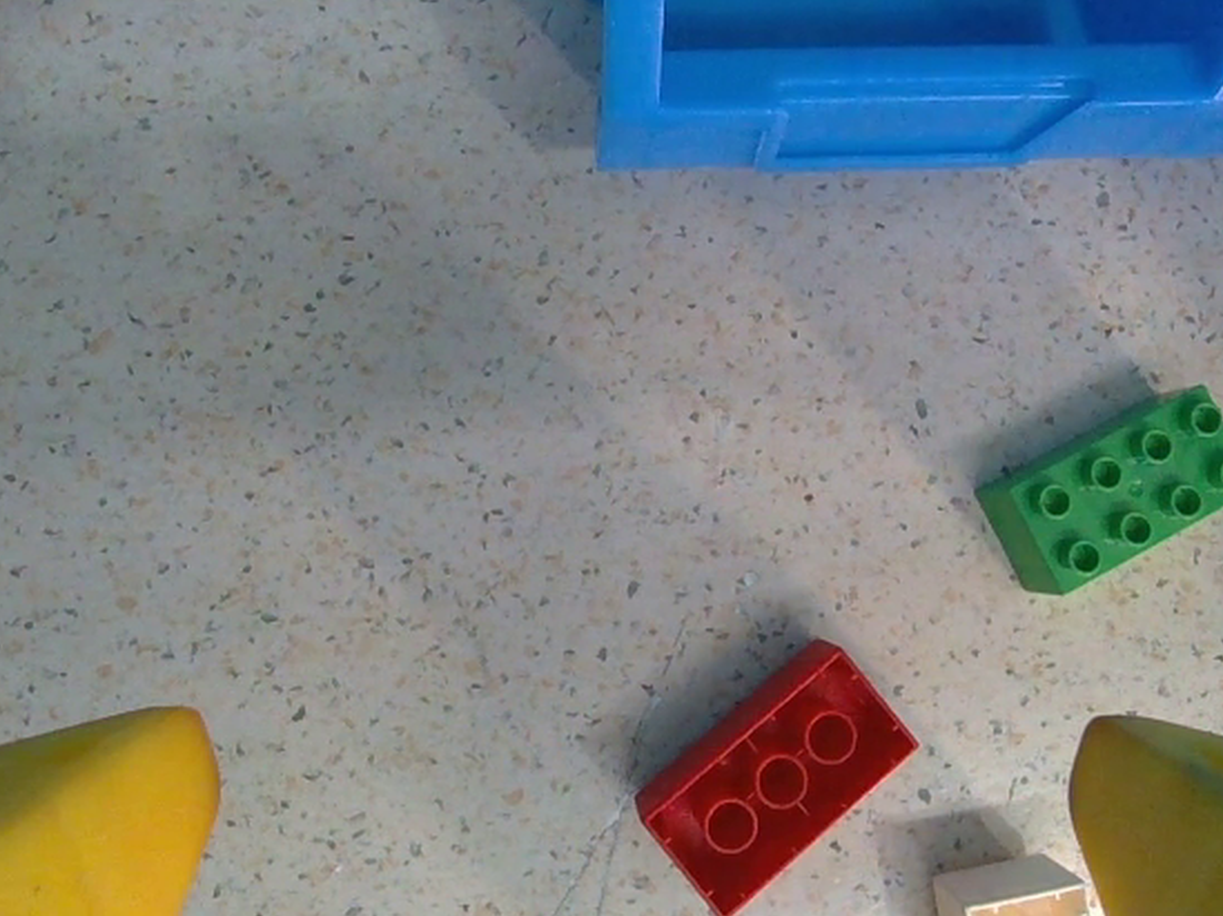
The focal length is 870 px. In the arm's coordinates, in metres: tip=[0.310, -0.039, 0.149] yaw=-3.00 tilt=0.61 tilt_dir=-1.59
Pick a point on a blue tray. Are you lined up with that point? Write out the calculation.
Blue tray: pixel (1121, 3)
Spot straight below the gripper: (586, 637)
Gap right in the image ~ 0.137 m
Gap up in the image ~ 0.165 m
Image right, in the arm's axes = (cos(yaw), sin(yaw)) = (cos(-3.00), sin(-3.00)) = (-0.990, -0.141)
Image up, in the arm's axes = (-sin(yaw), cos(yaw)) = (0.141, -0.990)
Move = gap right * image right + gap up * image up = 0.137 * (-0.990, -0.141) + 0.165 * (0.141, -0.990) = (-0.112, -0.183) m
Target = tip + move = (0.310, -0.039) + (-0.112, -0.183) = (0.198, -0.222) m
Distance to move = sqrt((-0.112)**2 + (-0.183)**2) = 0.215 m
Lined up (within 0.02 m)? 0.215 >= 0.02, so no
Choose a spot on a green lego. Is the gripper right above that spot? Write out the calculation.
Green lego: pixel (1126, 486)
Spot straight below the gripper: (586, 637)
Gap right in the image ~ 0.139 m
Gap up in the image ~ 0.040 m
Image right, in the arm's axes = (cos(yaw), sin(yaw)) = (cos(-3.00), sin(-3.00)) = (-0.990, -0.141)
Image up, in the arm's axes = (-sin(yaw), cos(yaw)) = (0.141, -0.990)
Move = gap right * image right + gap up * image up = 0.139 * (-0.990, -0.141) + 0.040 * (0.141, -0.990) = (-0.132, -0.059) m
Target = tip + move = (0.310, -0.039) + (-0.132, -0.059) = (0.178, -0.098) m
Distance to move = sqrt((-0.132)**2 + (-0.059)**2) = 0.145 m
Lined up (within 0.02 m)? 0.145 >= 0.02, so no
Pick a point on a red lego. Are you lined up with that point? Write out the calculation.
Red lego: pixel (740, 805)
Spot straight below the gripper: (586, 637)
Gap right in the image ~ 0.037 m
Gap up in the image ~ -0.039 m
Image right, in the arm's axes = (cos(yaw), sin(yaw)) = (cos(-3.00), sin(-3.00)) = (-0.990, -0.141)
Image up, in the arm's axes = (-sin(yaw), cos(yaw)) = (0.141, -0.990)
Move = gap right * image right + gap up * image up = 0.037 * (-0.990, -0.141) + (-0.039) * (0.141, -0.990) = (-0.042, 0.033) m
Target = tip + move = (0.310, -0.039) + (-0.042, 0.033) = (0.268, -0.006) m
Distance to move = sqrt((-0.042)**2 + 0.033**2) = 0.053 m
Lined up (within 0.02 m)? 0.053 >= 0.02, so no
